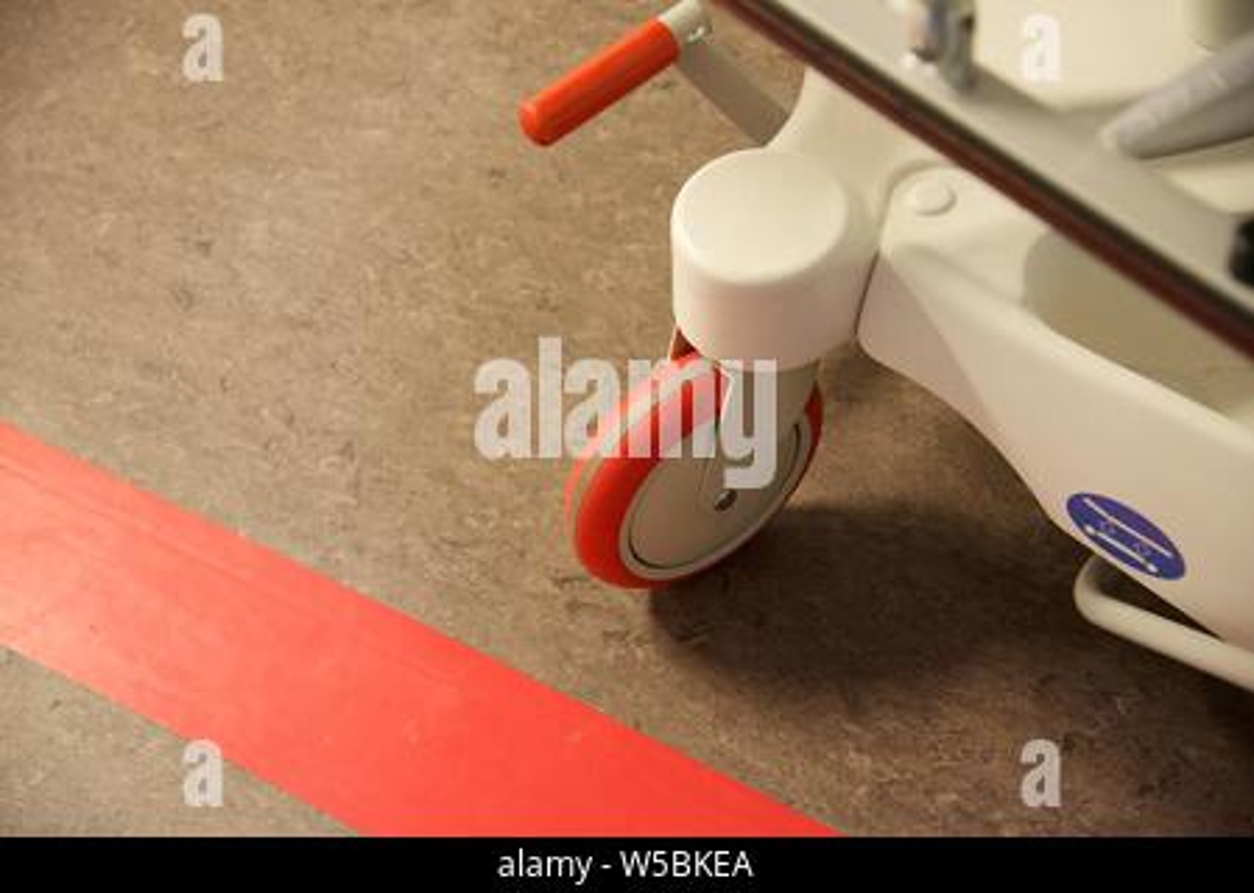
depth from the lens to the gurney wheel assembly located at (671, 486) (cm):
122
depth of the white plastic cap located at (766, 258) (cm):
106
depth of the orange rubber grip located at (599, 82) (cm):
114
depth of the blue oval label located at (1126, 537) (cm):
108
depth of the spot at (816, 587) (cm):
132
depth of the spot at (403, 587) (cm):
134
